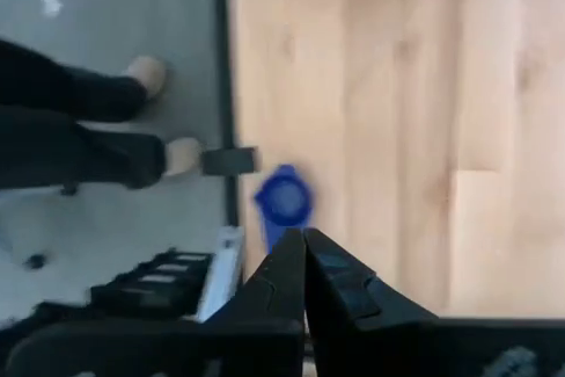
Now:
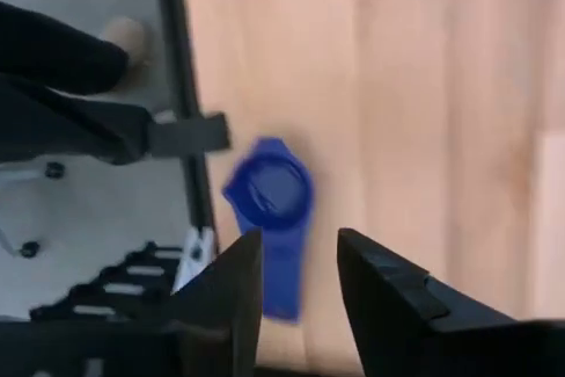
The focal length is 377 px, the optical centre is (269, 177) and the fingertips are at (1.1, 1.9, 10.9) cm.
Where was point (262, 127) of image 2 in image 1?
[281, 157]
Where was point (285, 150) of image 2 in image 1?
[294, 174]
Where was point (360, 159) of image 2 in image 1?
[344, 182]
